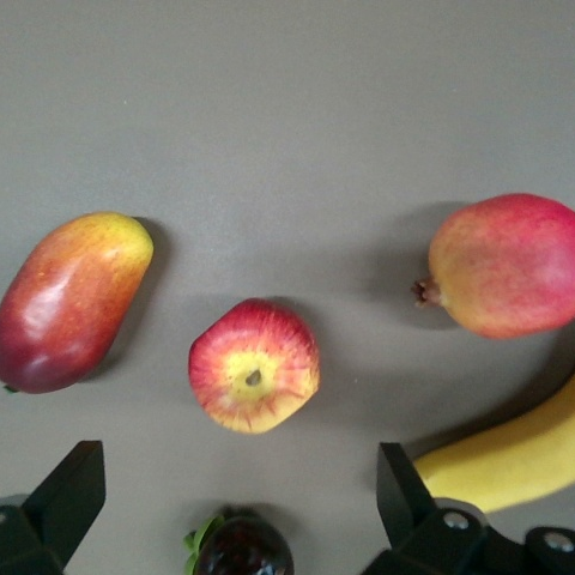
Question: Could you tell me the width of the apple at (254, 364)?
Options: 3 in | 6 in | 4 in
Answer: 3 in

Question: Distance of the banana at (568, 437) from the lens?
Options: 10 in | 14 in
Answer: 10 in

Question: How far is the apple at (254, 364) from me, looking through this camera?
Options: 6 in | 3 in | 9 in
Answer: 9 in

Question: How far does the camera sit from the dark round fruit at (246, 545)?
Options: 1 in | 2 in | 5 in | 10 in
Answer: 10 in

